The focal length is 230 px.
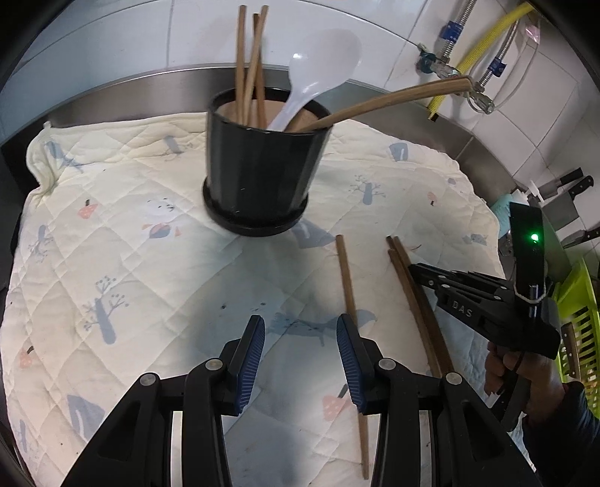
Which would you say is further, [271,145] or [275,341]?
[275,341]

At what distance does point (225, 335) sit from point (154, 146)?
257 mm

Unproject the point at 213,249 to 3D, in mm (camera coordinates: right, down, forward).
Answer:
(-79, -10, 200)

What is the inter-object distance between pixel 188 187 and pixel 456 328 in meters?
0.350

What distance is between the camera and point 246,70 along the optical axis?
157mm

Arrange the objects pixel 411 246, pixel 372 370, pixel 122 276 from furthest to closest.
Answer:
pixel 411 246
pixel 122 276
pixel 372 370

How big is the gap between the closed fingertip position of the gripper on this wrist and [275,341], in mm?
56

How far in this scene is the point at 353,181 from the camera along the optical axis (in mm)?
301

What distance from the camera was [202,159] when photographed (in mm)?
253

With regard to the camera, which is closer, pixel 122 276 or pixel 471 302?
pixel 471 302

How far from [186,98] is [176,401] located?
1.009ft

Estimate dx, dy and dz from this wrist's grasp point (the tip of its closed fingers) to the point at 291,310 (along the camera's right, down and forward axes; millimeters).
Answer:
(-7, 8, 60)

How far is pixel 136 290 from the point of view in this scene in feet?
0.526

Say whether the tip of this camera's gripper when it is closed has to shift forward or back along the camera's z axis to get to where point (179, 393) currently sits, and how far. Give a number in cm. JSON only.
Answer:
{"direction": "back", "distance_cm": 6.6}

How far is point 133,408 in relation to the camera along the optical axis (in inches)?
1.95

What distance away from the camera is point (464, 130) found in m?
0.373

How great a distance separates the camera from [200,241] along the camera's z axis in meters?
0.200

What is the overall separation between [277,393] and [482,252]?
387 mm

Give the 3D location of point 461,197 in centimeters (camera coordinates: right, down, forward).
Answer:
(31.9, -12.6, 36.6)

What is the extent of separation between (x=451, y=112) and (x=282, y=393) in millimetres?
583

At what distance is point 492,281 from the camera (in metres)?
0.179

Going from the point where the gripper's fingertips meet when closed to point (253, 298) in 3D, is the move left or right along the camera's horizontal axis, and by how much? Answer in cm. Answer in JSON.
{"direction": "left", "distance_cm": 3.9}

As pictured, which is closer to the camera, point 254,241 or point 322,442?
point 322,442

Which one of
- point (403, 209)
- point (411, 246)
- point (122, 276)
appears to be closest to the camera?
point (122, 276)

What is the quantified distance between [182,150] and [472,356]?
0.454m

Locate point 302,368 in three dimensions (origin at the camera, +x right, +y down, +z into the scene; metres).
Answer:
(0.002, 0.085, 0.168)

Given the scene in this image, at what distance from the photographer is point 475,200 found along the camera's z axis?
1.209 feet
